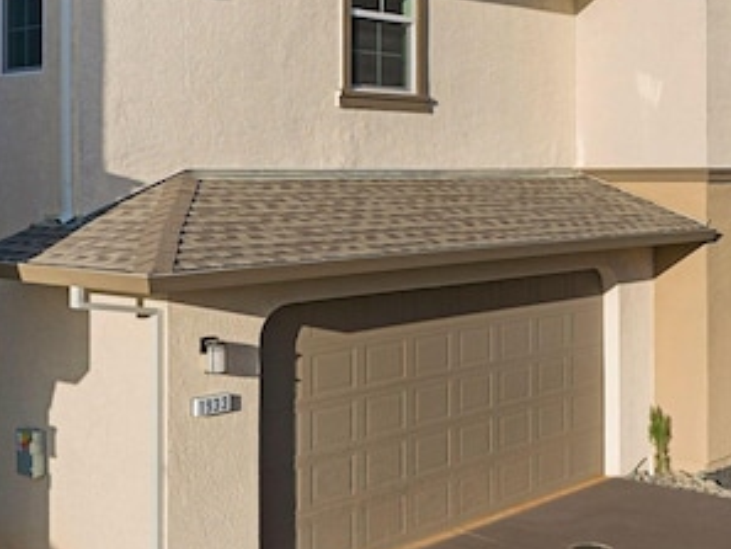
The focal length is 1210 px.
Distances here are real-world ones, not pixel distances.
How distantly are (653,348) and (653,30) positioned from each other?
11.7 feet

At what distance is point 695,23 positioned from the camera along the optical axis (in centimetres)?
1297

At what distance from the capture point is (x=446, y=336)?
1109 cm

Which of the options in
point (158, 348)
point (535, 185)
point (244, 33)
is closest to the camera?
point (158, 348)

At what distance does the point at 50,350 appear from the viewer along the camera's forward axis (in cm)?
954

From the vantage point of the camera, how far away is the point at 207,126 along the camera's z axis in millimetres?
9990

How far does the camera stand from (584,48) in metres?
13.9

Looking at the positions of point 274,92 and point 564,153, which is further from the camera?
point 564,153

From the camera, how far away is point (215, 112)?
32.9 ft

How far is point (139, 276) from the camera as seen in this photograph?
791 cm

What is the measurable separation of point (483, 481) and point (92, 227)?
4709 millimetres

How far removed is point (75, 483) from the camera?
9.37 meters

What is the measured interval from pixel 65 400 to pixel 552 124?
6718 mm

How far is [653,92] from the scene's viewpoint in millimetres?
13368

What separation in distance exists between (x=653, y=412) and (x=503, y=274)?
3209 millimetres

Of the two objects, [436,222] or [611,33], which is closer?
[436,222]

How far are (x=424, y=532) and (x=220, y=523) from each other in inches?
103

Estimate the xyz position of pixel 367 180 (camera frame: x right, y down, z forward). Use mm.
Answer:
(28, -879, 11329)

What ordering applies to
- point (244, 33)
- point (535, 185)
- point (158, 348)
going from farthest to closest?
1. point (535, 185)
2. point (244, 33)
3. point (158, 348)

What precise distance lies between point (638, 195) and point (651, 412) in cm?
248

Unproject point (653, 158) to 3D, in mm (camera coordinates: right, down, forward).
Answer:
(3260, -1310, 13501)

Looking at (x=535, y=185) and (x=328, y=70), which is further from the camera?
(x=535, y=185)

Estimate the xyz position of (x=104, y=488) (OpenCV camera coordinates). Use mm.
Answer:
(-1938, 1595, 9087)
